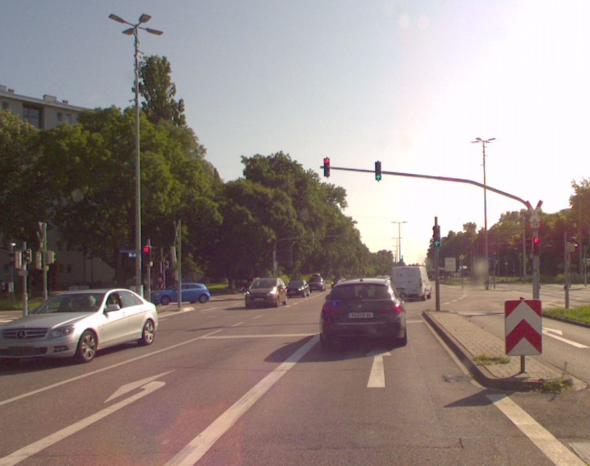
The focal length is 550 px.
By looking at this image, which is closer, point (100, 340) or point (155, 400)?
point (155, 400)

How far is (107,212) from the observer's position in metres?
54.3

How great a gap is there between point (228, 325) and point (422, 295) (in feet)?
48.0

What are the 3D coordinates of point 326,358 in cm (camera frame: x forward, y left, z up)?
(1014, -63, -232)

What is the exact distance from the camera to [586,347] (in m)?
10.2

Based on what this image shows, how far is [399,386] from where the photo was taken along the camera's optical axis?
729 centimetres

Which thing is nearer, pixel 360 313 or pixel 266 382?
pixel 266 382

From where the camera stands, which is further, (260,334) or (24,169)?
(24,169)

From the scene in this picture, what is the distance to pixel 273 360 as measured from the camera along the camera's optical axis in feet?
33.7

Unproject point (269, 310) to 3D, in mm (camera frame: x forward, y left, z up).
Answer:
(27106, 1109, -3721)

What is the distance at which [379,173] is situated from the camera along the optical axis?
80.1ft

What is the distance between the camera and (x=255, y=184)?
5963cm

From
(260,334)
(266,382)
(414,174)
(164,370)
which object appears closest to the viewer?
(266,382)

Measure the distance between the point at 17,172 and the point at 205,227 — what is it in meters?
19.9

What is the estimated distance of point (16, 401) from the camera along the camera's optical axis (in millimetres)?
7596

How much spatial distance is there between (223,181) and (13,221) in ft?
64.6

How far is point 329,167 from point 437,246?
682 cm

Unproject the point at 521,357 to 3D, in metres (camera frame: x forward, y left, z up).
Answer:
(8.65, -3.79, -2.04)

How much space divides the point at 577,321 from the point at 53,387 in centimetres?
1415

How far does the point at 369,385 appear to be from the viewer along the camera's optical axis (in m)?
7.44

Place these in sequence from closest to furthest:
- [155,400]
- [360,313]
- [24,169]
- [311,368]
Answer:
1. [155,400]
2. [311,368]
3. [360,313]
4. [24,169]

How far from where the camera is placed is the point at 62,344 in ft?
37.4

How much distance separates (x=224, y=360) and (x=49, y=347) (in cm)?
355
